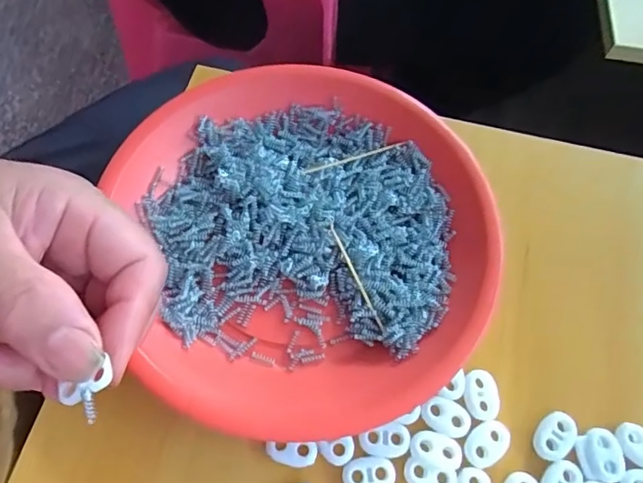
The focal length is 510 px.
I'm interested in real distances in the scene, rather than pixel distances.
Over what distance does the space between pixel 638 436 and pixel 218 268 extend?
0.681 ft

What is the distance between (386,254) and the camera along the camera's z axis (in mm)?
258

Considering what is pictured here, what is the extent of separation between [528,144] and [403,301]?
0.142 metres

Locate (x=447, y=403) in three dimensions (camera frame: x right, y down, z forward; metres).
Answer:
(0.057, 0.074, 0.235)

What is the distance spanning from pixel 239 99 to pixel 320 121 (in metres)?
0.047

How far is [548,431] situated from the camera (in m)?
0.231

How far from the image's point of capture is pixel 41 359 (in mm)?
155

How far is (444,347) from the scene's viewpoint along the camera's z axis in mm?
228

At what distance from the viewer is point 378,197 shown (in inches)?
10.70

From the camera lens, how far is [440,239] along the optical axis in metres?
0.261

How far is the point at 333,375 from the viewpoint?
236 mm

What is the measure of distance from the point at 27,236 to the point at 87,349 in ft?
0.146

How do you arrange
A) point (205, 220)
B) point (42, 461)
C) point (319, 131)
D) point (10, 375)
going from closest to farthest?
point (10, 375), point (42, 461), point (205, 220), point (319, 131)

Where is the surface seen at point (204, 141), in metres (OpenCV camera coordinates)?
(-0.063, -0.054, 0.279)

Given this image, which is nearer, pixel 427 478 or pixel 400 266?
pixel 427 478

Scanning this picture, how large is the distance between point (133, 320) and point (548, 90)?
2.407ft

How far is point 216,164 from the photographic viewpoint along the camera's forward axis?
0.276 meters

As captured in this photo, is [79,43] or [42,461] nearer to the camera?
[42,461]

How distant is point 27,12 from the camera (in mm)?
1127

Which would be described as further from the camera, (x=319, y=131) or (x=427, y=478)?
(x=319, y=131)

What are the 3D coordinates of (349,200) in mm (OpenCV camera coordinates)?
(14, -21, 270)

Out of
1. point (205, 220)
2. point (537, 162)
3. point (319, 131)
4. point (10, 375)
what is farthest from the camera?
point (537, 162)

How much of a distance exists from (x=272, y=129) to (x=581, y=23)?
51.2 centimetres
